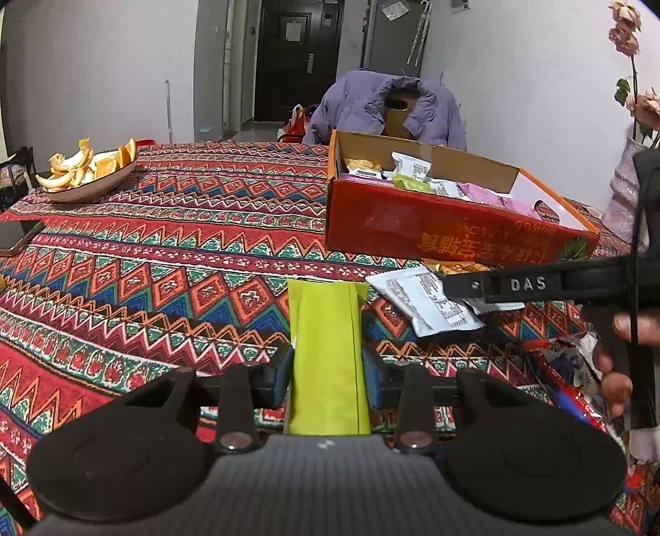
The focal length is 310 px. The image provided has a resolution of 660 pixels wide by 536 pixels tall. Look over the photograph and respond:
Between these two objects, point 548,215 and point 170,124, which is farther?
point 170,124

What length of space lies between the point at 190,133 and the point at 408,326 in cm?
279.3

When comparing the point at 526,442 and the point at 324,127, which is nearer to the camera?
the point at 526,442

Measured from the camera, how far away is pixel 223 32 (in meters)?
2.331

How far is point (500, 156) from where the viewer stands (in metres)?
1.266

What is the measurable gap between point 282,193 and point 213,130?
2.984 meters

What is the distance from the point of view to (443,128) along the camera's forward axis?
1.042m

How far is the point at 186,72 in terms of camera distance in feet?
6.476

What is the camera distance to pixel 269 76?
3.829m

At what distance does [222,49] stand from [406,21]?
6.156 ft

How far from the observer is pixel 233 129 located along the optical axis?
11.704ft

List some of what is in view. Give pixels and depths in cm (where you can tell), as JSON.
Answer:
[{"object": "lime-green snack pack", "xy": [327, 354], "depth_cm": 14.1}, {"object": "purple jacket", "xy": [359, 99], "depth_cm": 103.6}, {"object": "white pack", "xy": [425, 300], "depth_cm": 22.4}, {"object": "box", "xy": [433, 230], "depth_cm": 26.7}, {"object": "phone", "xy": [16, 235]}]

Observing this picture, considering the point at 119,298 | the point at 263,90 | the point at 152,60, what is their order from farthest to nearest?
the point at 263,90 > the point at 152,60 > the point at 119,298

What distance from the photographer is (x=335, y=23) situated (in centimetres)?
332.8

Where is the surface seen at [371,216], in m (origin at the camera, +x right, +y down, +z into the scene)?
(0.038, -0.051, 0.262)

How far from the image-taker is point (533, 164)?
1006 mm

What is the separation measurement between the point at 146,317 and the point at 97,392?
71 millimetres

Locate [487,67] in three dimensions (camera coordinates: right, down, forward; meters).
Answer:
(0.893, -1.165, 1.267)
